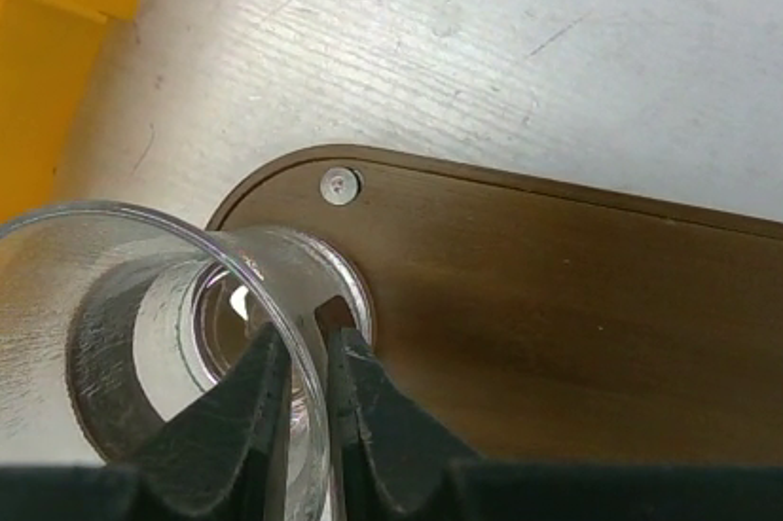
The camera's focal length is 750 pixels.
> What is the distance that the fingertips are from the cup at [25, 349]? No need to be exact. Don't use digits.
sixty-four millimetres
